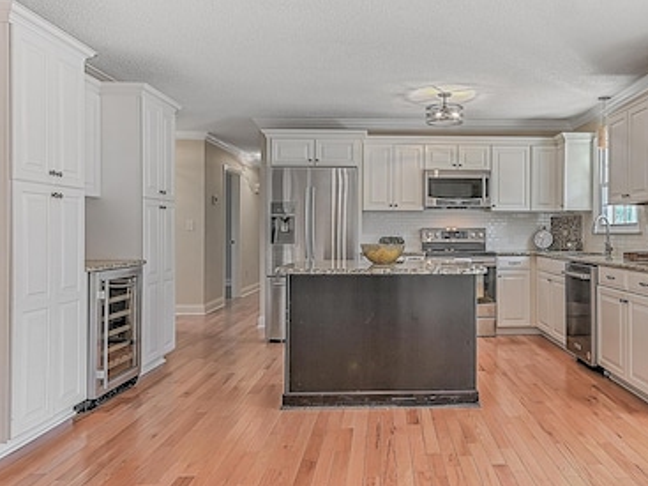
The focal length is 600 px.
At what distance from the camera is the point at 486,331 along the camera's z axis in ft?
19.8

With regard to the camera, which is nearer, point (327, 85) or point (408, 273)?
point (408, 273)

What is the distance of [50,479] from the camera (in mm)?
2866

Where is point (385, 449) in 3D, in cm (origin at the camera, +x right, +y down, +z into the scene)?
(32, 103, 300)

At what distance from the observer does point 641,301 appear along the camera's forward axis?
349cm

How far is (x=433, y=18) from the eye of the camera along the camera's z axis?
3475 mm

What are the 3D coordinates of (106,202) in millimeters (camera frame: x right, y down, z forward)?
(-1601, -309, 4846)

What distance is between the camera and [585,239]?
6.08 m

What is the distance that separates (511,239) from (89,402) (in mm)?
4608

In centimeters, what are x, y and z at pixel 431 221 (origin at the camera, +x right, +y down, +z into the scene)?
(124, -24, 676)

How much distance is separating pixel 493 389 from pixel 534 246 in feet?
10.1

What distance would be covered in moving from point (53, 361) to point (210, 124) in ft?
14.4

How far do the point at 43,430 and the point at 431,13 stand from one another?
307 cm

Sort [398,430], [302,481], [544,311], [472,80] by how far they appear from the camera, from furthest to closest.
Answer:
[544,311] → [472,80] → [398,430] → [302,481]

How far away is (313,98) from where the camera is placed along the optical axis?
225 inches

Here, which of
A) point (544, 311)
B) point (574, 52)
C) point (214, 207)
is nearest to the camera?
point (574, 52)

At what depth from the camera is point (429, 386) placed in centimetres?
379

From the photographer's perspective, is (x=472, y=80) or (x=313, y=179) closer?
(x=472, y=80)

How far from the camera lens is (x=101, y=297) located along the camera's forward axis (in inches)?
159

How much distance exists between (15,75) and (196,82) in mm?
2287

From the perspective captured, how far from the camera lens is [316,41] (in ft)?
13.2

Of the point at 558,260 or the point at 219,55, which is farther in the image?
the point at 558,260

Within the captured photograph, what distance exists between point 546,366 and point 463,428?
1717 mm
